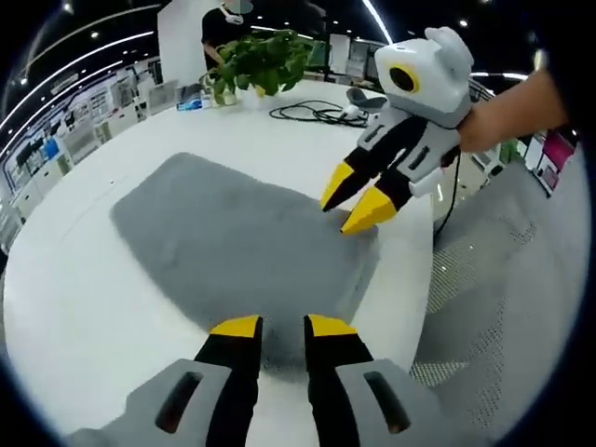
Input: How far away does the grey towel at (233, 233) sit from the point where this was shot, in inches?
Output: 8.7 in
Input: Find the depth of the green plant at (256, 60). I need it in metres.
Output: 0.442 m
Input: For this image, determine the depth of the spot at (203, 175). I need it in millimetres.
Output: 303 mm
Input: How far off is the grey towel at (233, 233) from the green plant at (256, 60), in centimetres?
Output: 56.4 cm
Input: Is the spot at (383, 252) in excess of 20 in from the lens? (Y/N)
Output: N
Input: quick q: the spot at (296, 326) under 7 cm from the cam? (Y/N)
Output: N
